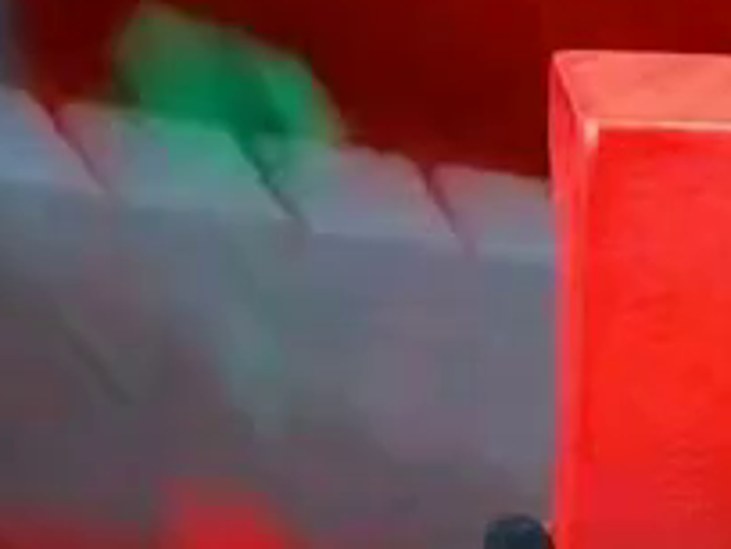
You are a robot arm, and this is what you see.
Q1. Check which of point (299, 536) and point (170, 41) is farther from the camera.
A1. Point (170, 41).

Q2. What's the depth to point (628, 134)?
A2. 8.3 centimetres.

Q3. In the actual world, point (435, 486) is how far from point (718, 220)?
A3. 24.7 centimetres.

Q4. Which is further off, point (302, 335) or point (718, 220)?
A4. Point (302, 335).

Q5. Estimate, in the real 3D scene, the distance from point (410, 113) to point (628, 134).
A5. 36.4 centimetres.

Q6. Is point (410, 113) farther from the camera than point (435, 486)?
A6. Yes.

